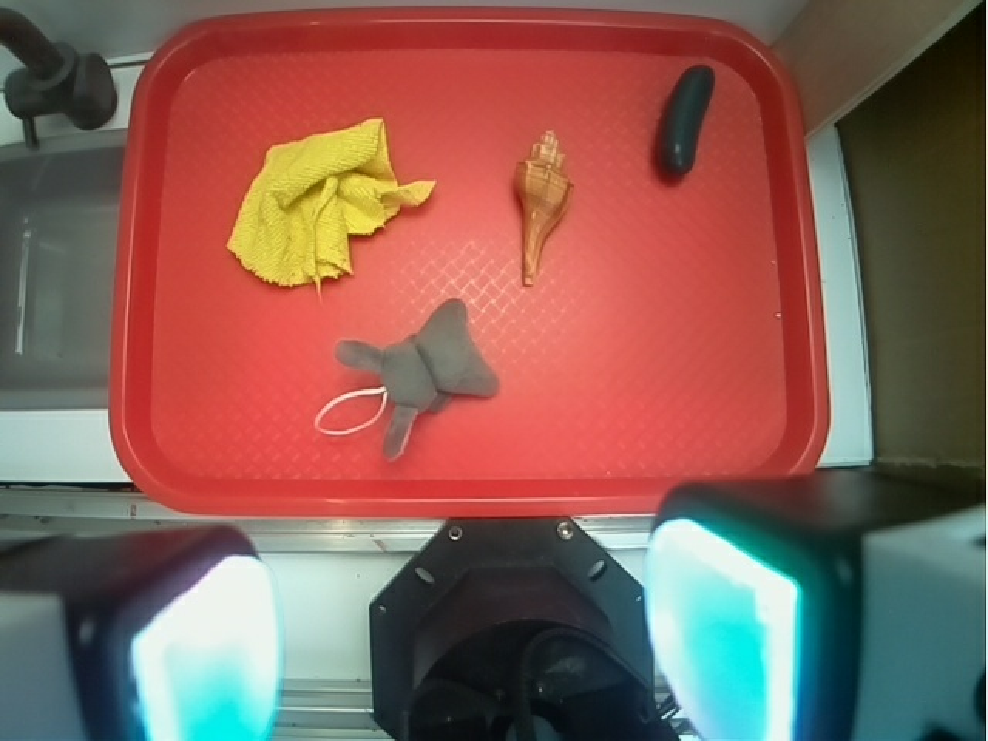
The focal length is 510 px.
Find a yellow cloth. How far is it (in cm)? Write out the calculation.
Location: (324, 189)
Endpoints: (251, 269), (385, 137)
Span in the image = √((385 - 251)² + (269 - 137)²) = 188 px
Real span ≈ 10.2 cm
Depth = focal length × real span / span in the image = 510 × 10.2 / 188 = 27.7 cm
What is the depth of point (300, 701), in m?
0.277
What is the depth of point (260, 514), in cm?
27.1
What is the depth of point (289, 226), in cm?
27.6
